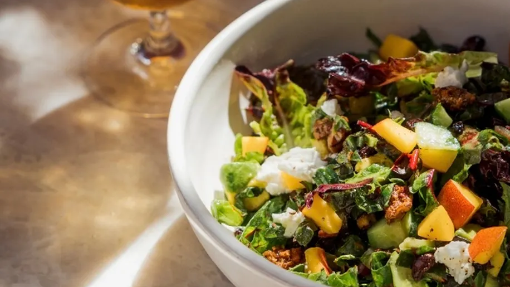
[request] Which is farther from the spot the photo was taken from, the beer glass foot seen at 141,67 or the chopped salad seen at 426,172?
[reply] the beer glass foot
[request] distance from camera to point 43,202?
[reply] about 610 mm
[request] Please estimate how far the beer glass foot seen at 141,67 lies from the chopped salad seen at 426,172.
[reply] about 198 mm
[request] How far does the camera sit from point 491,77?
[reply] about 615 mm
[request] What is the depth value of point 107,205?
[reply] about 611 mm
[request] Length of the straight line joining point 43,202 and point 491,77?
[reply] about 217 mm
[request] At what distance from the camera does point 408,107 appear?
[reply] about 608 mm
